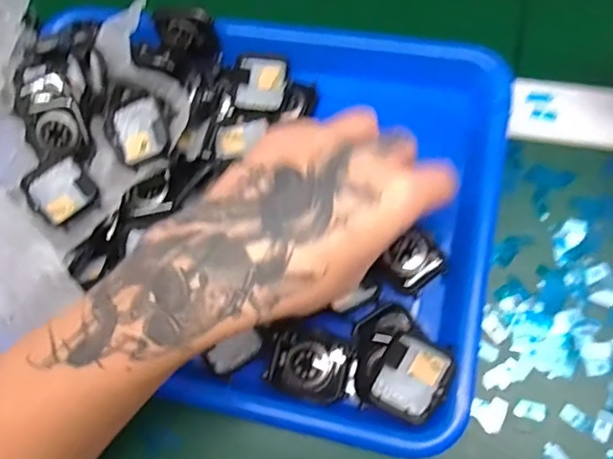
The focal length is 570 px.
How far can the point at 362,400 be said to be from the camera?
310 mm

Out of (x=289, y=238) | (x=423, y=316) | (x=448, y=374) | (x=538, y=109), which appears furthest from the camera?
(x=538, y=109)

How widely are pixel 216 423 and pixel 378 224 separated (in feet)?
0.553

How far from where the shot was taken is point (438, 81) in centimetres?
36.6

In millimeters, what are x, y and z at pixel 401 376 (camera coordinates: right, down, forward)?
(52, 79, 306)

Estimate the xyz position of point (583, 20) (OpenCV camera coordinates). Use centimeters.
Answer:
(19.4, -14.7, 39.8)

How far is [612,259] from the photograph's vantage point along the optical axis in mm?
336

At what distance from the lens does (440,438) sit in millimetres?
296

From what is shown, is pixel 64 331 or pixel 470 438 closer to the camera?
pixel 64 331

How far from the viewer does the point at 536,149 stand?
14.23 inches

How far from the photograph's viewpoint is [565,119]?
1.201ft

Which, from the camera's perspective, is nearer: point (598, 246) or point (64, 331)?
point (64, 331)

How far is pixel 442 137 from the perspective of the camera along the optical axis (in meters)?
0.372

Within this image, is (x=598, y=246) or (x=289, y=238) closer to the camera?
(x=289, y=238)

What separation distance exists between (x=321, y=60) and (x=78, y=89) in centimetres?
16.2

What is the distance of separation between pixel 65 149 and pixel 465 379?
274mm

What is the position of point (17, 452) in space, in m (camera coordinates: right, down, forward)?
(-0.123, 0.095, 0.239)

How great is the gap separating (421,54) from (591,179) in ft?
0.430

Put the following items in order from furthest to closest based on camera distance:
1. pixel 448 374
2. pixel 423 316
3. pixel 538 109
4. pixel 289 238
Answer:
pixel 538 109 > pixel 423 316 > pixel 448 374 > pixel 289 238

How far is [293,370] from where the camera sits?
31.6cm

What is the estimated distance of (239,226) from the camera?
0.735ft

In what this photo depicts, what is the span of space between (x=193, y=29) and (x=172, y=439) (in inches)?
10.32

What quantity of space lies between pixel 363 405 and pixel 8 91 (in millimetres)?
301
